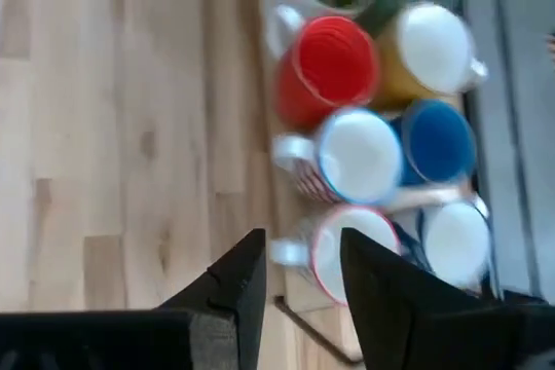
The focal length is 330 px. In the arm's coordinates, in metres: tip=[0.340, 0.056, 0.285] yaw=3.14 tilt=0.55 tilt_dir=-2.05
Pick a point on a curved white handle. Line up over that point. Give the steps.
Curved white handle: pixel (286, 22)
Spot straight below the gripper: (216, 232)
Error right in the image ≈ 0.044 m
Error up in the image ≈ 0.190 m
Image right, in the arm's axes = (cos(yaw), sin(yaw)) = (cos(3.14), sin(3.14)) = (-1.000, 0.002)
Image up, in the arm's axes = (-sin(yaw), cos(yaw)) = (-0.002, -1.000)
Move = error right × image right + error up × image up = 0.044 × (-1.000, 0.002) + 0.190 × (-0.002, -1.000) = (-0.044, -0.190) m
Target = tip + move = (0.340, 0.056) + (-0.044, -0.190) = (0.296, -0.134) m
Distance to move = √((-0.044)² + (-0.190)²) = 0.195 m
Lined up before the move (within 0.02 m)? 0.195 ≥ 0.02, so no
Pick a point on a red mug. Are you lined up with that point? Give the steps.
Red mug: pixel (327, 73)
Spot straight below the gripper: (216, 232)
Error right in the image ≈ 0.089 m
Error up in the image ≈ 0.152 m
Image right, in the arm's axes = (cos(yaw), sin(yaw)) = (cos(3.14), sin(3.14)) = (-1.000, 0.002)
Image up, in the arm's axes = (-sin(yaw), cos(yaw)) = (-0.002, -1.000)
Move = error right × image right + error up × image up = 0.089 × (-1.000, 0.002) + 0.152 × (-0.002, -1.000) = (-0.089, -0.152) m
Target = tip + move = (0.340, 0.056) + (-0.089, -0.152) = (0.251, -0.096) m
Distance to move = √((-0.089)² + (-0.152)²) = 0.176 m
Lined up (within 0.02 m)? 0.176 ≥ 0.02, so no
